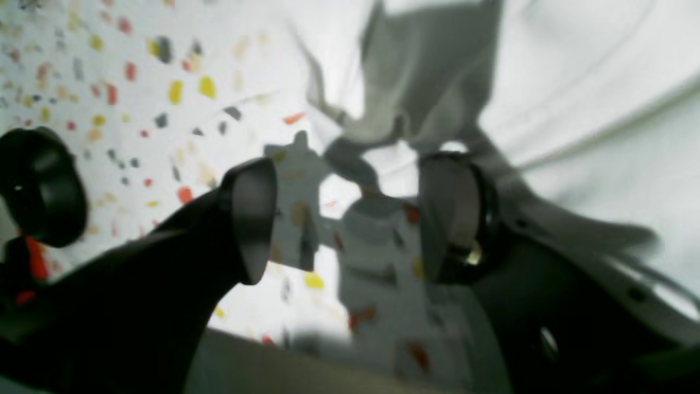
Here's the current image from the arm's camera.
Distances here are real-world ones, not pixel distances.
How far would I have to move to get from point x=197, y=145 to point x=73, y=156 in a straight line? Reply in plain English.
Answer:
Measured in 3D, the distance from point x=197, y=145 to point x=73, y=156 is 0.154 m.
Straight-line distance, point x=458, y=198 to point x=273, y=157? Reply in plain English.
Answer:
A string stretched from point x=458, y=198 to point x=273, y=157 would measure 0.106 m.
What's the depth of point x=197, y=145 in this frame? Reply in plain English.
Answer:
The estimated depth of point x=197, y=145 from the camera is 0.177 m.
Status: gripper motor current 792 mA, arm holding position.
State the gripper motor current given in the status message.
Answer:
792 mA
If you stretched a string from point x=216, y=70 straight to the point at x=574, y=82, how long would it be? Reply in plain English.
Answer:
The direct distance between point x=216, y=70 and the point at x=574, y=82 works out to 0.163 m.
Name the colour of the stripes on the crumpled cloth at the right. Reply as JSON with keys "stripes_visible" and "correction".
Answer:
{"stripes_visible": false, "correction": "The crumpled cloth has no visible stripes; it looks plain white or pale."}
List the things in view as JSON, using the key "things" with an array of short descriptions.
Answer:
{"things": ["two black gripper fingers", "crumpled pale cloth", "white surface with multicoloured speckles", "dark round object at the left edge"]}
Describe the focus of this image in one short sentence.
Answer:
The image is blurry, especially around the gripper and the cloth.
